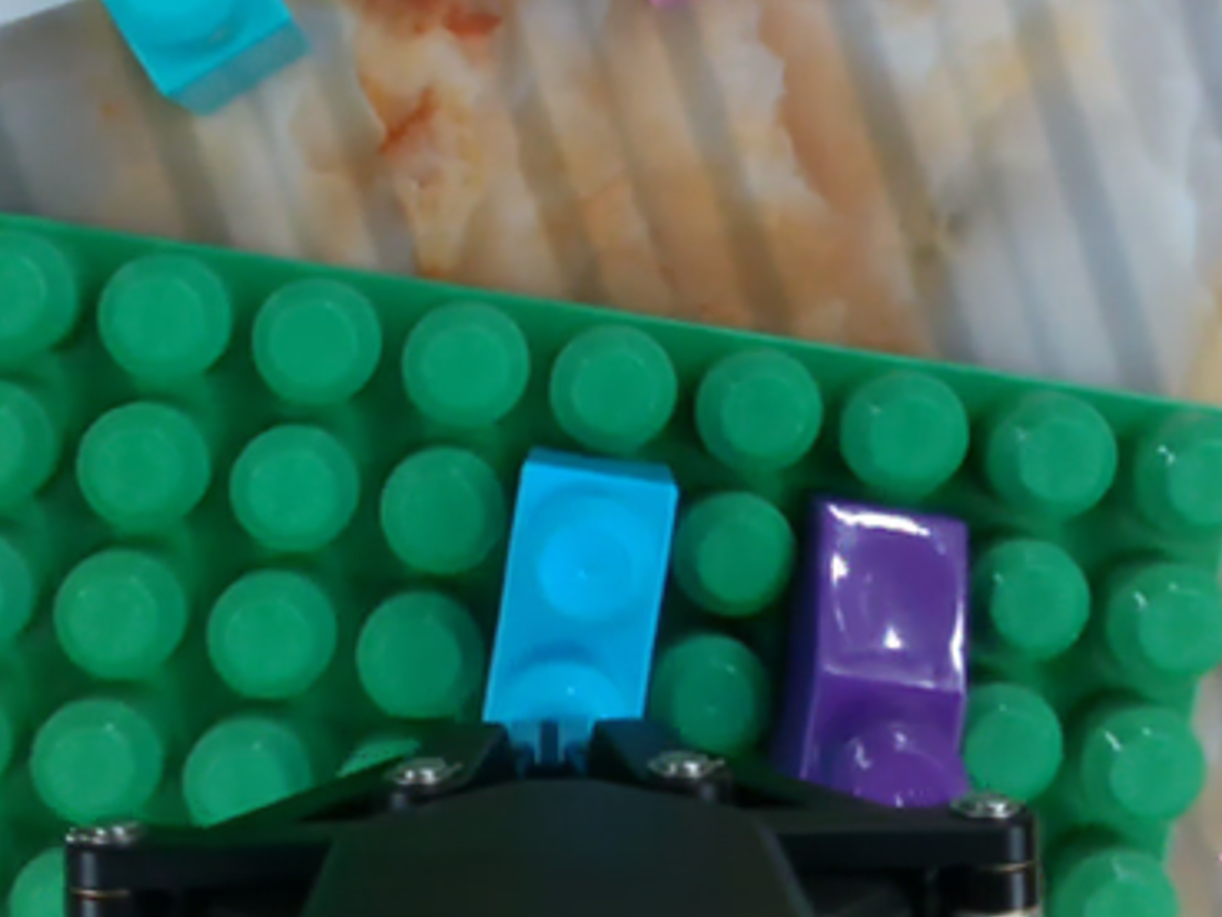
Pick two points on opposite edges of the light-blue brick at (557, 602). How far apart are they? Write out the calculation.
Physical size ≈ 3.0 cm
Opposite edges: (504, 594), (655, 618)
Apparent size = √((655 − 504)² + (618 − 594)²) = 153 px
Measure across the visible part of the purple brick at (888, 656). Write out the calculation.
Physical size ≈ 3.5 cm
Opposite edges: (792, 641), (966, 669)
Apparent size = √((966 − 792)² + (669 − 641)²) = 176 px
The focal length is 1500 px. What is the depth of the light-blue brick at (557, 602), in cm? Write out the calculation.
Depth = focal length × physical size ÷ apparent size = 1500 × 3.0 ÷ 153 = 29.4 cm
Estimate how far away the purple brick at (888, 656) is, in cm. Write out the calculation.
Depth = focal length × physical size ÷ apparent size = 1500 × 3.5 ÷ 176 = 29.8 cm
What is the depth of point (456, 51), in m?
0.352
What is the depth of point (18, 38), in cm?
34.7
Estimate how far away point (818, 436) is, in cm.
33.0
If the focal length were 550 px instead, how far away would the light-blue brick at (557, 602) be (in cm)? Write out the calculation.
Depth = focal length × physical size ÷ apparent size = 550 × 3.0 ÷ 153 = 10.8 cm
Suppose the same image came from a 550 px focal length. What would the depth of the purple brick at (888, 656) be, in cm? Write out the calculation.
Depth = focal length × physical size ÷ apparent size = 550 × 3.5 ÷ 176 = 10.9 cm
